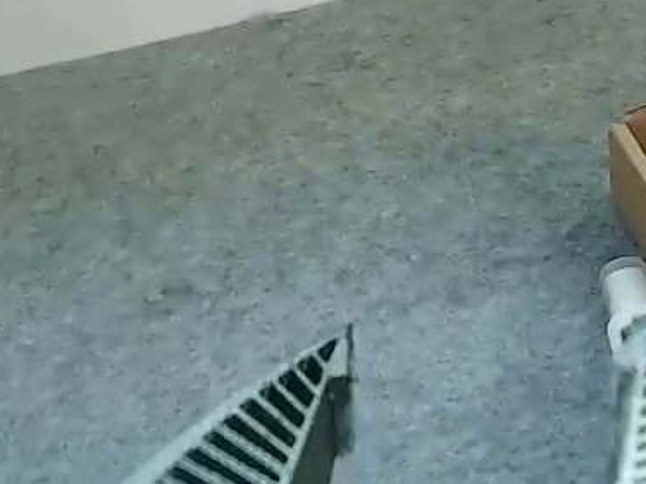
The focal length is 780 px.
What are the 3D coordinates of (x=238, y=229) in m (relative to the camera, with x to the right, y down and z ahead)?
(-0.037, -0.005, 0.344)

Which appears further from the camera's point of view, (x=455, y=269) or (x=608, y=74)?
(x=608, y=74)

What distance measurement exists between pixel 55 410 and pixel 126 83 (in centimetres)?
20.3

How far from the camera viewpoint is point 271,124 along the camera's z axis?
0.387 meters

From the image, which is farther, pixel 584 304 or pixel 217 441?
pixel 584 304

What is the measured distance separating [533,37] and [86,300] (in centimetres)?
24.8

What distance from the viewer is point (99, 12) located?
1.476 ft

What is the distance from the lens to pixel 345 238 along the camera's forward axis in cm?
32.6

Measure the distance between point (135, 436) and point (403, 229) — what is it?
131 mm

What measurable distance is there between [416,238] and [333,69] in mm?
129

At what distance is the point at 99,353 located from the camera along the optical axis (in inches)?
12.42

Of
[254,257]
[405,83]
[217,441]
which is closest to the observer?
[217,441]

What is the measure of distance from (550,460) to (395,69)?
221 millimetres

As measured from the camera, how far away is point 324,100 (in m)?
0.391

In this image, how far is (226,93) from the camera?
41.2 cm

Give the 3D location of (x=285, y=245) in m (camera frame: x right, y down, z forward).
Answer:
(-0.016, 0.001, 0.331)

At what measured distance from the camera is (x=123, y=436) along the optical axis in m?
0.287

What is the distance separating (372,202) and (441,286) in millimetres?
57

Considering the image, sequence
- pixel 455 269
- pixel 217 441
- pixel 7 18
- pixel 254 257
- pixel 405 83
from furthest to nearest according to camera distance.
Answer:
pixel 7 18 → pixel 405 83 → pixel 254 257 → pixel 455 269 → pixel 217 441

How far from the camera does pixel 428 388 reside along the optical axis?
0.888 feet

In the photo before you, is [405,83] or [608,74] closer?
[608,74]

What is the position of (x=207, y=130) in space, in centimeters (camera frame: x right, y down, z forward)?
(-5.8, -5.6, 39.6)

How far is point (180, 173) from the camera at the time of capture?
0.378 m
